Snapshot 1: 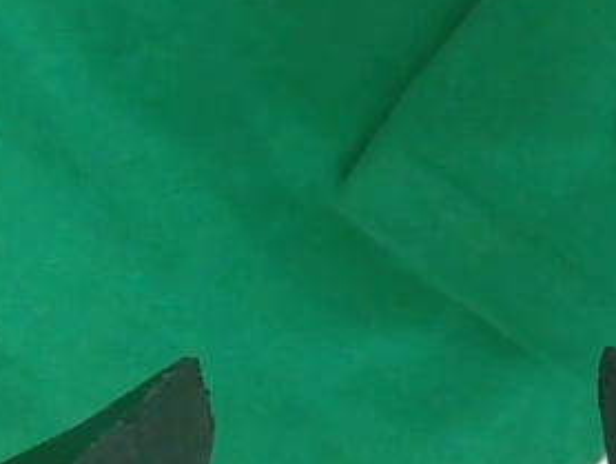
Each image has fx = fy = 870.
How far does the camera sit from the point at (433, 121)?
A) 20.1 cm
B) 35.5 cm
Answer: A
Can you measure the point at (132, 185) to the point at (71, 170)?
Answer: 1.5 cm.
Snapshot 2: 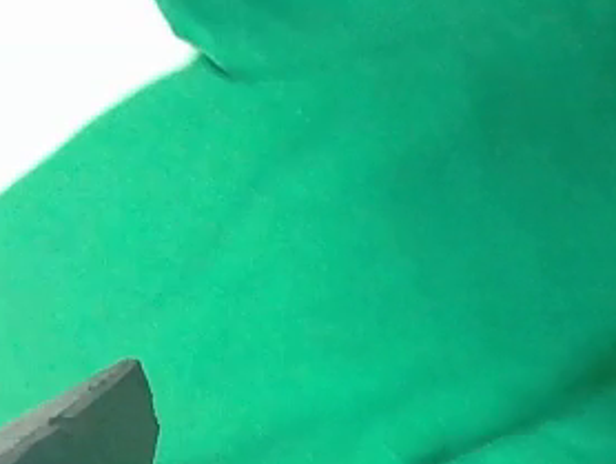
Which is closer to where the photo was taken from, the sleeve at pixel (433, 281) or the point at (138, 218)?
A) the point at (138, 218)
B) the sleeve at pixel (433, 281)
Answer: B
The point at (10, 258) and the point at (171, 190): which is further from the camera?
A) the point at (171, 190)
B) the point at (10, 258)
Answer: B
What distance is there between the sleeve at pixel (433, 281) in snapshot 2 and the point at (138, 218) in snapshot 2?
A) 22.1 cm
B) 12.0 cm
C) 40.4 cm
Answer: B
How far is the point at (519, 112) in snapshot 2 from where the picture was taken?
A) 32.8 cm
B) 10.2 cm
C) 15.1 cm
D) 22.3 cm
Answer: D
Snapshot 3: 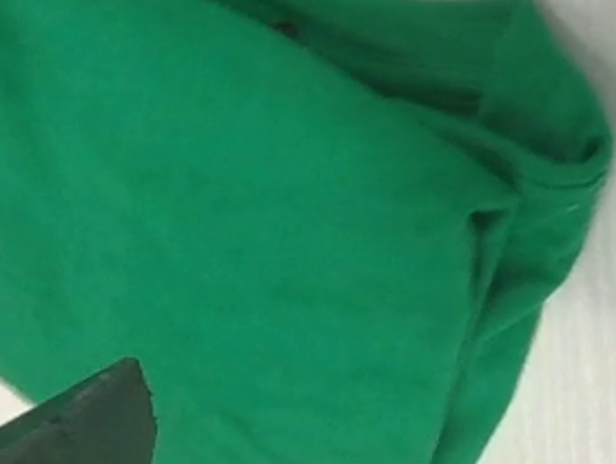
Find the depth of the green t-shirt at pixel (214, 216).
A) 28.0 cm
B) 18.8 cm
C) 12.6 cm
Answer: A
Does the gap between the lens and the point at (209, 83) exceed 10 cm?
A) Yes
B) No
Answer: A
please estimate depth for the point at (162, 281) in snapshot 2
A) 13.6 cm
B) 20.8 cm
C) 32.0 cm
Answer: C
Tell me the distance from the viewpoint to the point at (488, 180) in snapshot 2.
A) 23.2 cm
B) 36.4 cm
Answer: A
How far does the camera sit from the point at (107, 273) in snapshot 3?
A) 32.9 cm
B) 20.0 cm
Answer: A
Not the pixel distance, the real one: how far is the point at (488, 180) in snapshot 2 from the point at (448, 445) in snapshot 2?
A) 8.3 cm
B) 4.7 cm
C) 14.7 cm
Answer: A
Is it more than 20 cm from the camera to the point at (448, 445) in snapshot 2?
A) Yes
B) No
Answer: A
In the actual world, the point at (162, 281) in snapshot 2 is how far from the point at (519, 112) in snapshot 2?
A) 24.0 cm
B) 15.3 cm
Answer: B
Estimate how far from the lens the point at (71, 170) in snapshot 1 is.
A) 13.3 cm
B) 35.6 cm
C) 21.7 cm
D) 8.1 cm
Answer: C
